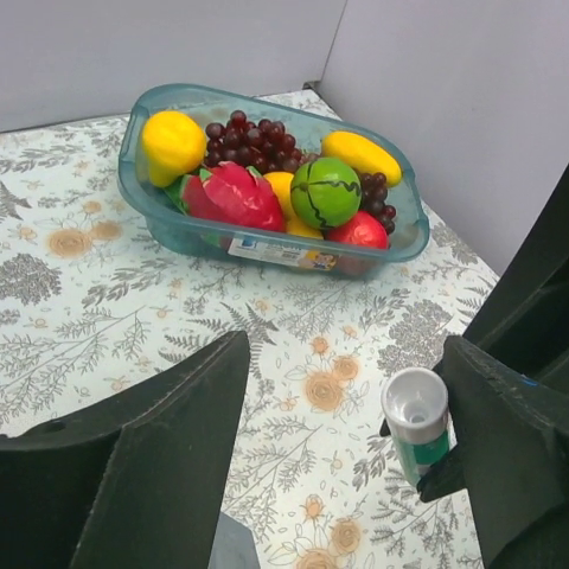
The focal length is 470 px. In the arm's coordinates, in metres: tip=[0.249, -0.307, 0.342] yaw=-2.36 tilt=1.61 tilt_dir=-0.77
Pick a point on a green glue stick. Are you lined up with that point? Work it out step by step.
Green glue stick: pixel (414, 396)
Spot straight below the gripper: (195, 556)
Error right in the image: about 0.021 m
Error up in the image: about -0.015 m, ignoring height (the point only appears above the landing spot because of the viewpoint)
Image right, in the arm's axes = (cos(yaw), sin(yaw)) = (cos(-2.36), sin(-2.36)) = (-0.710, -0.704)
Image up, in the arm's axes = (-sin(yaw), cos(yaw)) = (0.704, -0.710)
Move = error right * image right + error up * image up = 0.021 * (-0.710, -0.704) + (-0.015) * (0.704, -0.710) = (-0.025, -0.004) m
New position = tip + move = (0.249, -0.307) + (-0.025, -0.004) = (0.224, -0.311) m
Distance to move = sqrt((-0.025)^2 + (-0.004)^2) = 0.025 m
Lined up (within 0.02 m)? 0.025 >= 0.02, so no
